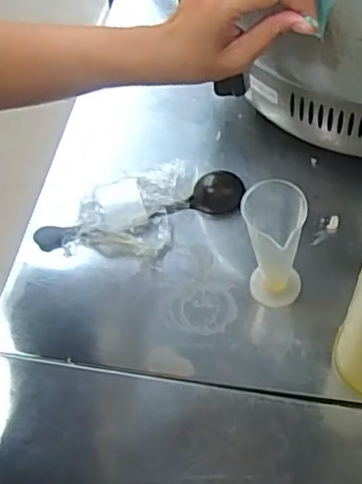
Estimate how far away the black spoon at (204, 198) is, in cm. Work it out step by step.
Edges: (41, 250), (244, 183)
Physical size parallel to the image plane ≈ 22.0 cm
Size in pixels = √((244 - 41)² + (250 - 183)²) = 214 px
Focal length ≈ 580 px
Distance from the camera = focal length · physical size / size in pixels = 580 · 22.0 / 214 = 59.6 cm
